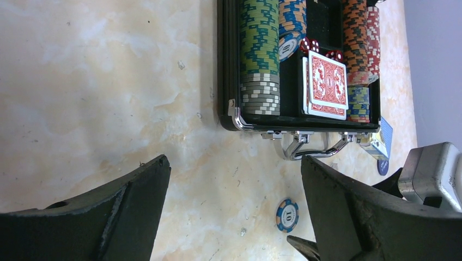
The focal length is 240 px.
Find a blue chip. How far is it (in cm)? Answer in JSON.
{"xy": [287, 209], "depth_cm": 28.5}
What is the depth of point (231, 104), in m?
0.204
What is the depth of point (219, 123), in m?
0.230
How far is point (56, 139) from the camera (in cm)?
15.2
